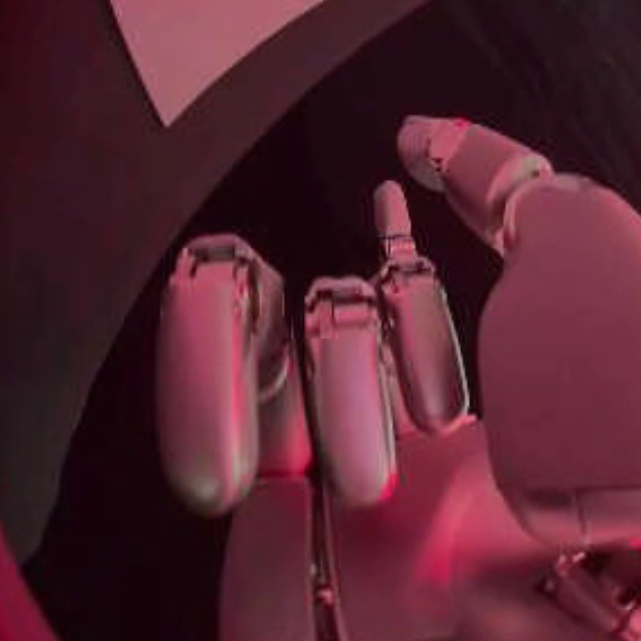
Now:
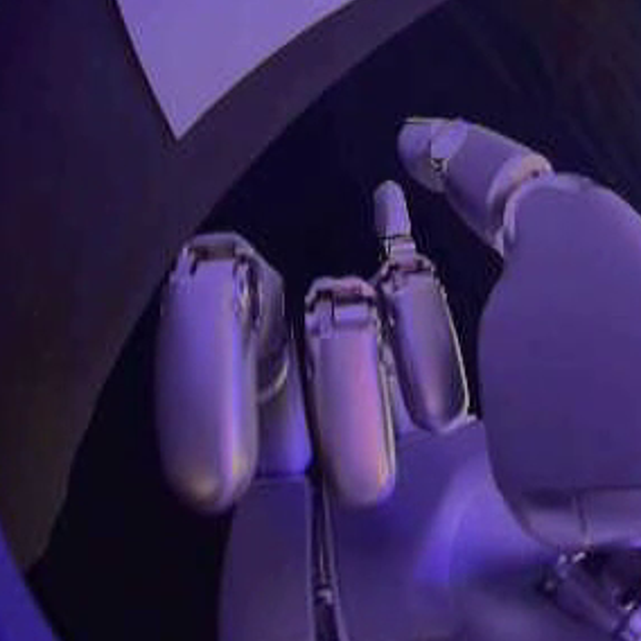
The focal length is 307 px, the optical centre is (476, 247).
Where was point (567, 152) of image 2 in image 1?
[567, 151]
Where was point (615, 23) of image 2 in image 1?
[614, 21]
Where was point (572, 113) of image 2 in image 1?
[571, 111]
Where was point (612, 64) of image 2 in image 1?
[612, 61]
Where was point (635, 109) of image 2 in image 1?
[634, 107]
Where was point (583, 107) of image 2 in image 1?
[582, 104]
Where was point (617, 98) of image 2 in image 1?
[616, 95]
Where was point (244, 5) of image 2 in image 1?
out of view
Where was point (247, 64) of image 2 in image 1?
[236, 51]
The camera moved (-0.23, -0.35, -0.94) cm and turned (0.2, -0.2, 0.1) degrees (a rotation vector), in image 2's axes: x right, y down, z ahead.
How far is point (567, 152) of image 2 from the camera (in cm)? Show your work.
In image 1: (567, 151)
Lens distortion: too large to triangulate
Depth by eye ≈ 100.4 cm
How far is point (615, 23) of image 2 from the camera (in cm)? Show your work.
In image 1: (614, 21)
Lens distortion: too large to triangulate
Depth by eye ≈ 140.4 cm
